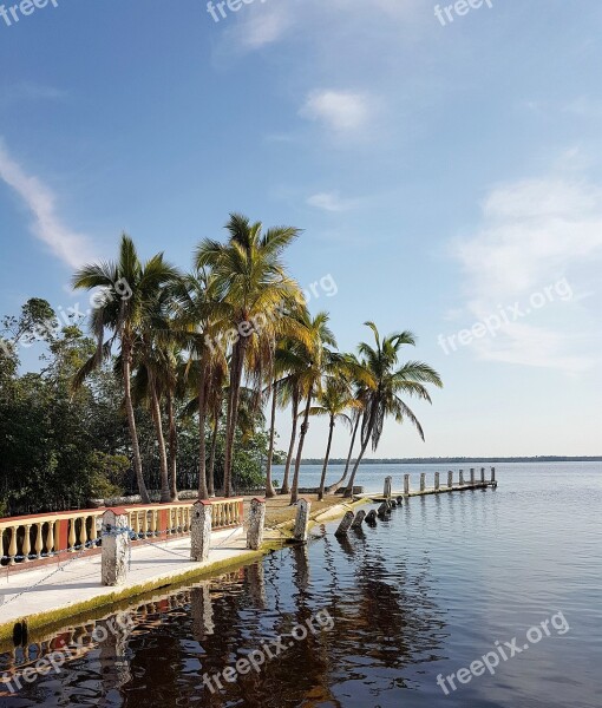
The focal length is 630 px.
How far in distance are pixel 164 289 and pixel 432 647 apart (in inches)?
946

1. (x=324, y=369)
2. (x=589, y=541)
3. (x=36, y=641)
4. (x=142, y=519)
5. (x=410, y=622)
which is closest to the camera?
(x=36, y=641)

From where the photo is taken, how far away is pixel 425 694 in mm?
9195

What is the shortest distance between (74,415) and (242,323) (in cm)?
1511

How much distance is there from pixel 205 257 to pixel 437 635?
19986 mm

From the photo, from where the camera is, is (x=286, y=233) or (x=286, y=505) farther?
(x=286, y=505)

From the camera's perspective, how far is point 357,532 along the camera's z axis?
99.6 ft

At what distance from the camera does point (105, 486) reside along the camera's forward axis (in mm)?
38625

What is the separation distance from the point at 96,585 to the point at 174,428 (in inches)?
834

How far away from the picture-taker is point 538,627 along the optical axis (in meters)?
13.1

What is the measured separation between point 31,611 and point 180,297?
870 inches

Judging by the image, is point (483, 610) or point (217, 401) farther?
point (217, 401)

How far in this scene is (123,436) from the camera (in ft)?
175

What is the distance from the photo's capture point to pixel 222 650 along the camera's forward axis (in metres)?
10.8

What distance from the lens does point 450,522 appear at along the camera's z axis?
3562 cm

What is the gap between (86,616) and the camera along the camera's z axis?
1237cm

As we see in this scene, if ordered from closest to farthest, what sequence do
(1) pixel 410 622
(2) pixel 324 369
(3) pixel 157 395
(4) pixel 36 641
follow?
(4) pixel 36 641 → (1) pixel 410 622 → (3) pixel 157 395 → (2) pixel 324 369

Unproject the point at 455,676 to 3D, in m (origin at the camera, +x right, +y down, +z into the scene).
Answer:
(2.44, 5.11, 10.00)

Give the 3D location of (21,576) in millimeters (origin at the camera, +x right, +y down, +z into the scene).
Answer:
(-6015, 4794, 13602)

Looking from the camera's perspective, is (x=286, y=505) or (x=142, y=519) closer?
(x=142, y=519)

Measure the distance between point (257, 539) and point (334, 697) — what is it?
1226 centimetres

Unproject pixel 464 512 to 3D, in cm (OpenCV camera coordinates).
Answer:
(1078, 1047, 4162)

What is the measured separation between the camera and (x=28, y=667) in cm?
967
